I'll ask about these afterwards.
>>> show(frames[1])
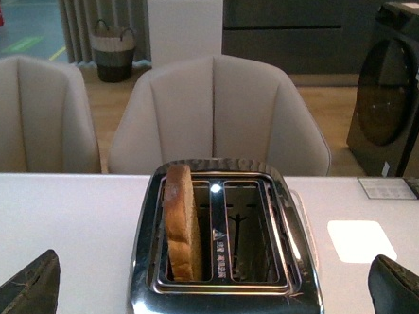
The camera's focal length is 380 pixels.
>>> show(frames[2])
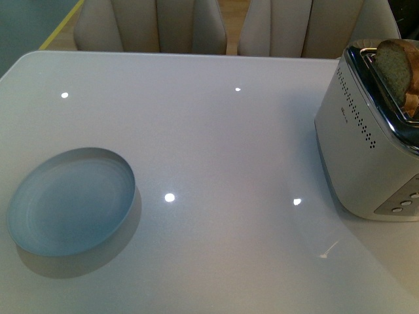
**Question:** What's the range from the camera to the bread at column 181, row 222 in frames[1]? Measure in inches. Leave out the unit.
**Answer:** 12.3

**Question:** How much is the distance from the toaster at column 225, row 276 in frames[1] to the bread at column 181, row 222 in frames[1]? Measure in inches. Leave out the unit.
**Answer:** 2.2

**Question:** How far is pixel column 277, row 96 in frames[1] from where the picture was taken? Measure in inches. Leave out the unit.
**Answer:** 35.5

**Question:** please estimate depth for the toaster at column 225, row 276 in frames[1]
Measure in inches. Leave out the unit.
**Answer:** 11.8

